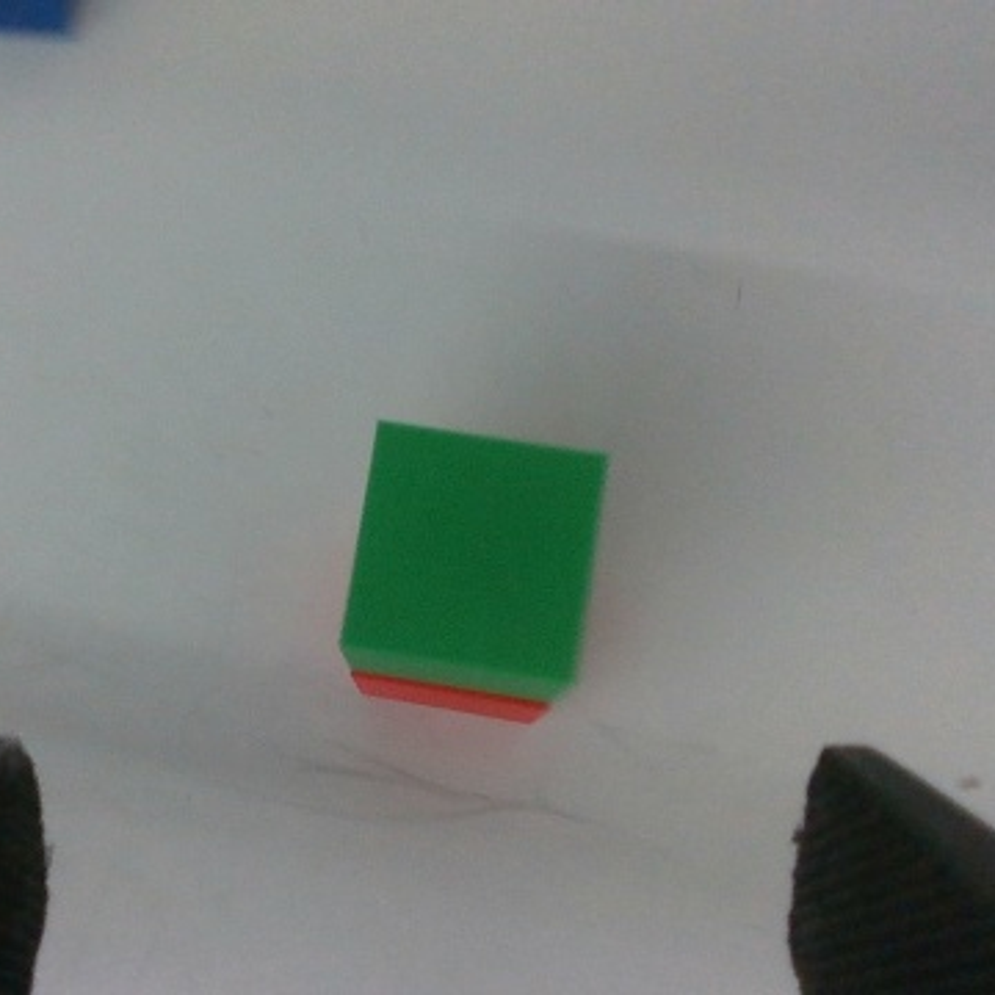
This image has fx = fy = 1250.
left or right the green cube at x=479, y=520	Right
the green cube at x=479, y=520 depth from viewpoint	26.8 centimeters
